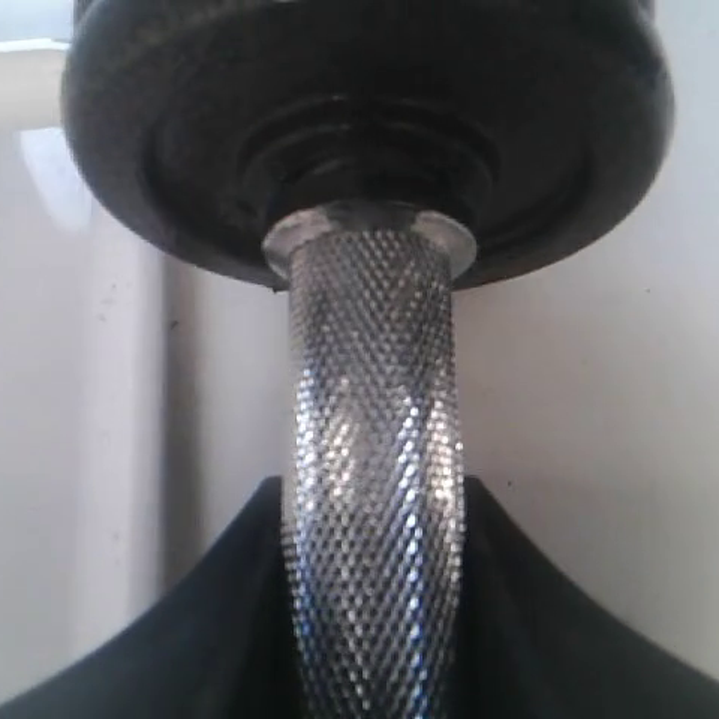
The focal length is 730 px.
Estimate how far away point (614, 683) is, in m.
0.063
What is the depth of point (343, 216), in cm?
8.9
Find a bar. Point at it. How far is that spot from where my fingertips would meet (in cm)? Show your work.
Where the fingertips would meet: at (369, 522), depth ≈ 12.0 cm
Bar: at (370, 495), depth ≈ 8.4 cm
Ahead = object depth − fingertip depth = 8.4 − 12.0 = -3.6 cm
Right of the fingertips ≈ 0.0 cm
Down from the fingertips ≈ -1.3 cm
Distance = √(ahead² + right² + down²) = √((-3.6)² + 0.0² + (-1.3)²) = 3.8 cm
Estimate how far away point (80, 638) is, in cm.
14.0
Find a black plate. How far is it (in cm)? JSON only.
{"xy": [363, 113], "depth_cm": 8.3}
